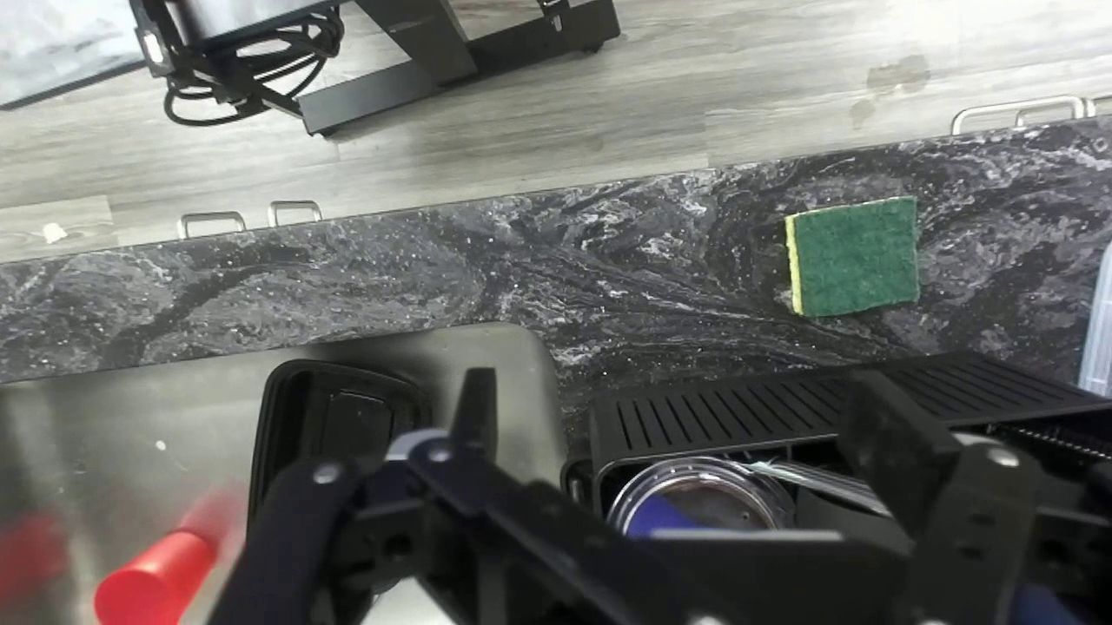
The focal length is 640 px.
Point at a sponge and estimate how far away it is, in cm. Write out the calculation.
Pixel: (851, 241)
Edges: (847, 206), (862, 310)
Span in pixels = √((862 − 847)² + (310 − 206)²) = 105 px
Physical span ≈ 7.1 cm
Distance from the camera = focal length × physical span / span in pixels = 640 × 7.1 / 105 = 43.3 cm
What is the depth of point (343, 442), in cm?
63.7
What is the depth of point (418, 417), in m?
0.606
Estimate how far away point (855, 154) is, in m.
0.425
